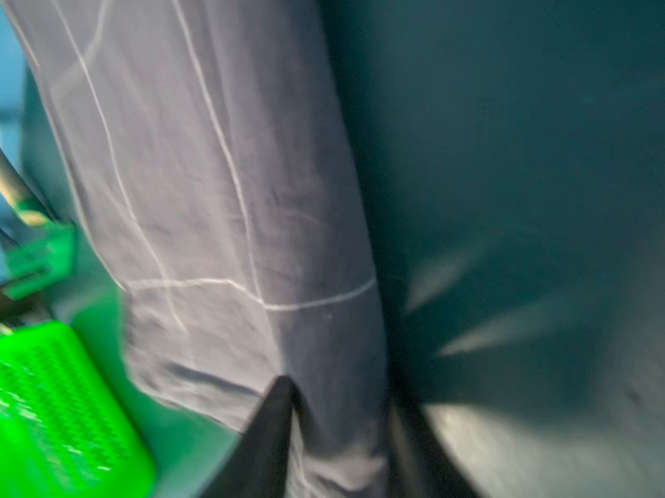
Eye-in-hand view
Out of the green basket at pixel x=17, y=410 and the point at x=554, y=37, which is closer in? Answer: point at x=554, y=37
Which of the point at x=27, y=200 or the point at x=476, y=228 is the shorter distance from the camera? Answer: point at x=476, y=228
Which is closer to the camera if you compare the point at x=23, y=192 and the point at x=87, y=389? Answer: point at x=23, y=192
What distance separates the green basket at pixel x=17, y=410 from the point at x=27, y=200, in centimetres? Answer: 16.2
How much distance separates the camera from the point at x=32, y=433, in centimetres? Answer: 22.8
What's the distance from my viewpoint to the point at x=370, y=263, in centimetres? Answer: 8.6
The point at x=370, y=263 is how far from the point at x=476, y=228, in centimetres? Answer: 3.0
